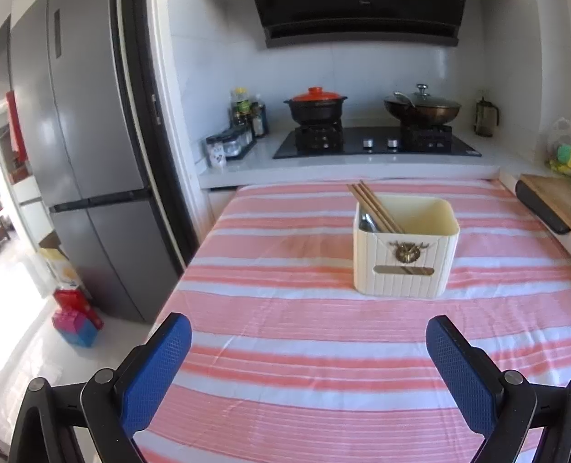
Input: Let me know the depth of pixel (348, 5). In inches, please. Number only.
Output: 33.4
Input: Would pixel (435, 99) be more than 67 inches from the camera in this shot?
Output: No.
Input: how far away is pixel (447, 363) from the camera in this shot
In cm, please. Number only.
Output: 8.1
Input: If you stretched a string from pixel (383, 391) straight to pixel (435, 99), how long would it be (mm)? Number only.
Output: 1011
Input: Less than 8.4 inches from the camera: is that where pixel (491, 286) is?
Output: No.
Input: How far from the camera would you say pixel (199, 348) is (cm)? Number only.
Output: 39.7
